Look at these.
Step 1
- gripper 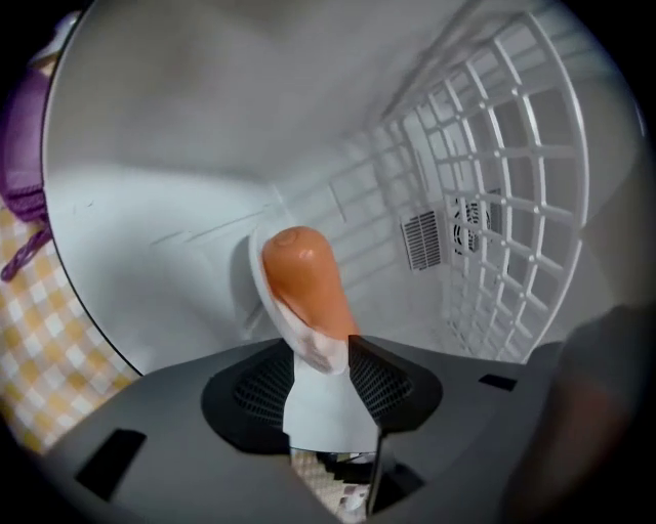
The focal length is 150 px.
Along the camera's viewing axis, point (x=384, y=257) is 21.3 cm out.
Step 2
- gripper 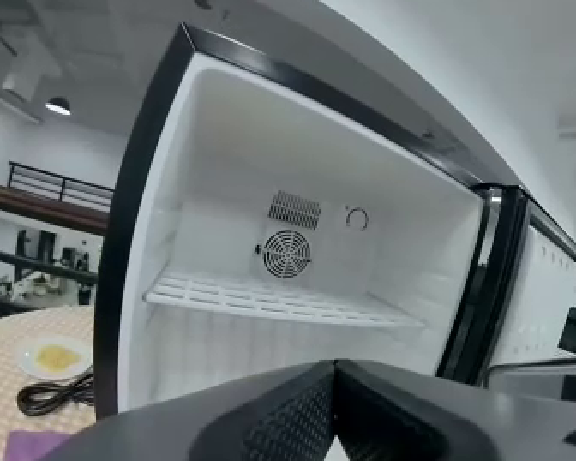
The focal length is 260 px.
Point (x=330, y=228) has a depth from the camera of 44.2 cm.
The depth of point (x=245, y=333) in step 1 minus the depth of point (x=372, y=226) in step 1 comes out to -10.1 cm.
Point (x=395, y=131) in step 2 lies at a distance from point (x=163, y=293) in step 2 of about 26.4 cm.
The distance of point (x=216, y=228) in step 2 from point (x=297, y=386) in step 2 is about 32.3 cm.
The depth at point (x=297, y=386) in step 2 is 8.5 cm.
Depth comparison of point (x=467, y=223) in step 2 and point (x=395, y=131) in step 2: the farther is point (x=467, y=223) in step 2.
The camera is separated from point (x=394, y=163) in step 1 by 15.6 cm.
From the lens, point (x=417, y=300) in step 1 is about 24.5 cm away.
